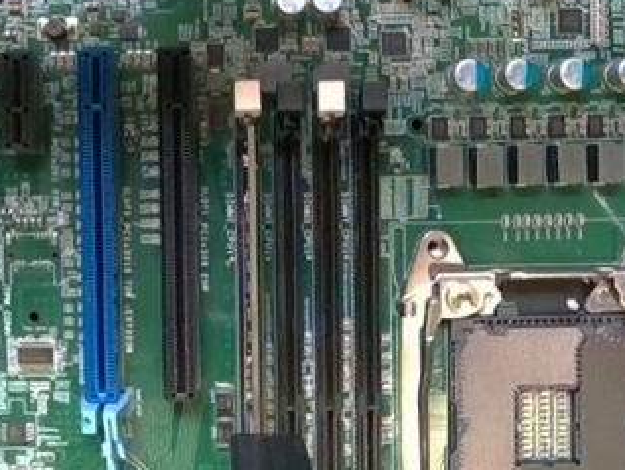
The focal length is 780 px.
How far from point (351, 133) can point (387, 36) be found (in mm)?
27

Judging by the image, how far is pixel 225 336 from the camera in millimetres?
208

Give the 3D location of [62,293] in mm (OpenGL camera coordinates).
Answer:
(-67, -16, -202)

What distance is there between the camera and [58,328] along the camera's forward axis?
203mm

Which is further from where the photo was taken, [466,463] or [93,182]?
[466,463]

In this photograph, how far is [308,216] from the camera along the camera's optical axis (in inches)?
8.13

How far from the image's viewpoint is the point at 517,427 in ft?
0.713

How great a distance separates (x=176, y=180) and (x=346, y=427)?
79 millimetres

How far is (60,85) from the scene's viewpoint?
0.647ft

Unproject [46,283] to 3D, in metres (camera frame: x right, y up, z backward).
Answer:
(-0.071, -0.013, -0.202)

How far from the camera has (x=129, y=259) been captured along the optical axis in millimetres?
204

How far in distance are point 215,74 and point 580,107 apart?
9.6 centimetres

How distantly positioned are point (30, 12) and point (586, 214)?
0.157 metres

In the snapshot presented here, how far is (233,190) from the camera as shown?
0.204 meters

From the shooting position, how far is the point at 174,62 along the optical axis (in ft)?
0.638

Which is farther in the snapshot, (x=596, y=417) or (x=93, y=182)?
(x=596, y=417)

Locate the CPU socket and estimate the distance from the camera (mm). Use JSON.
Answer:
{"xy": [545, 405], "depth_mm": 218}
